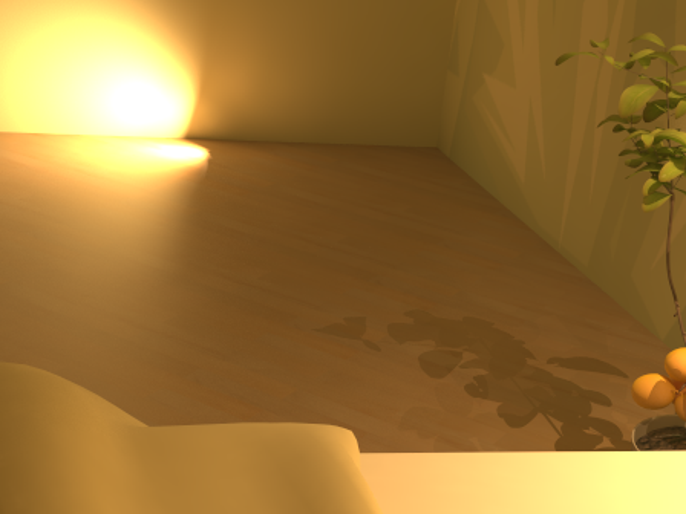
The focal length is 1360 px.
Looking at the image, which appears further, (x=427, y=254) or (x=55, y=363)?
(x=427, y=254)

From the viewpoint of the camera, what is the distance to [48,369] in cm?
274

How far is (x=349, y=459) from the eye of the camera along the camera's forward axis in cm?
159

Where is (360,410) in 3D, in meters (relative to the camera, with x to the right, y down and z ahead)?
(0.03, 0.30, 2.75)

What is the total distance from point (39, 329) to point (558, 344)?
46.4 inches

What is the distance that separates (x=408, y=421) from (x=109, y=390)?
59 centimetres

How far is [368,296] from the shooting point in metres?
3.34

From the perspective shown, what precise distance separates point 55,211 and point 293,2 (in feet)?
4.01

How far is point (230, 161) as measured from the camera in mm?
4295

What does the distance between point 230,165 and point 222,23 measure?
0.50 meters

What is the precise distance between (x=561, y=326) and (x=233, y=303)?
2.55ft

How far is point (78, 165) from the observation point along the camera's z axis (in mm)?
4061

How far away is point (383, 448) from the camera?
2.61 meters

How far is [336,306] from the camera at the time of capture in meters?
3.25

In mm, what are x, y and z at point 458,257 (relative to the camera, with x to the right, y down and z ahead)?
(305, 0, 3680)

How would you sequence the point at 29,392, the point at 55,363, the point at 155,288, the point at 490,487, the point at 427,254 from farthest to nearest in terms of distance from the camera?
the point at 427,254
the point at 155,288
the point at 55,363
the point at 490,487
the point at 29,392

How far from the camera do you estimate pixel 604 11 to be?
11.7ft

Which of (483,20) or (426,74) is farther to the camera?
(426,74)

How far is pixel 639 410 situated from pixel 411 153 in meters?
1.87

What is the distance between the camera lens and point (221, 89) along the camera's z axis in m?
4.46

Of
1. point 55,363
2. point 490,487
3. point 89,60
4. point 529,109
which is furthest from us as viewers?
point 89,60

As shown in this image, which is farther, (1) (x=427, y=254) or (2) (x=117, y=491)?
(1) (x=427, y=254)

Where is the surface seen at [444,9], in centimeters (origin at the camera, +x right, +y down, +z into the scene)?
(34, -83, 456)
